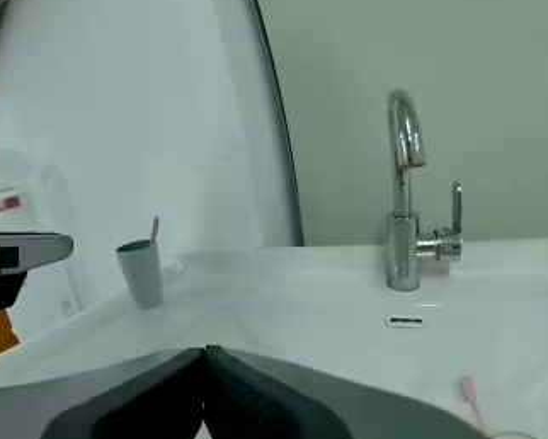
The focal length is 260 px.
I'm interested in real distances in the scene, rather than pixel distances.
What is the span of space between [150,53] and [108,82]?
208mm

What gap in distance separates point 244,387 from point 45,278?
1393mm

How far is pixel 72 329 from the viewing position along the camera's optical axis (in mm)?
330

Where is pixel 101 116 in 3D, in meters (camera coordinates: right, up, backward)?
(-0.521, 0.331, -0.647)

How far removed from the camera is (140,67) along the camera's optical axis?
53.5cm

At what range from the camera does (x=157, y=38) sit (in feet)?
1.612

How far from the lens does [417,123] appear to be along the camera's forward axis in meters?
0.218

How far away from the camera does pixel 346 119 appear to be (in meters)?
0.534

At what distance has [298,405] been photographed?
6.6cm

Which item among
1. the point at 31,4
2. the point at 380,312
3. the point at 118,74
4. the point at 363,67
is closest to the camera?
the point at 380,312

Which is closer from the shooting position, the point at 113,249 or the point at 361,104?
the point at 361,104

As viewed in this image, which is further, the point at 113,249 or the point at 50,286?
the point at 50,286

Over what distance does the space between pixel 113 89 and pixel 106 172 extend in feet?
0.875

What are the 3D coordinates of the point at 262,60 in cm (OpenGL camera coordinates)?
(-1.1, 38.2, -57.0)

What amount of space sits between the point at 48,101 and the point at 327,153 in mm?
1169

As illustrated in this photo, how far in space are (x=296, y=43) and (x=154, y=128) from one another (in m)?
0.393

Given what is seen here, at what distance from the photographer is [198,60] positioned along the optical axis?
469mm

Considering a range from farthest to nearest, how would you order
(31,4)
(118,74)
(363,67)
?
(31,4) → (118,74) → (363,67)

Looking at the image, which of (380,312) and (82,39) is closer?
(380,312)

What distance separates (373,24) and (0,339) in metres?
2.355

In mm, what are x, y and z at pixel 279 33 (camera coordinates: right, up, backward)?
(34, 428, -531)

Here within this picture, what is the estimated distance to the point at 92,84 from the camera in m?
0.632

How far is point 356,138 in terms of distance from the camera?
0.536m
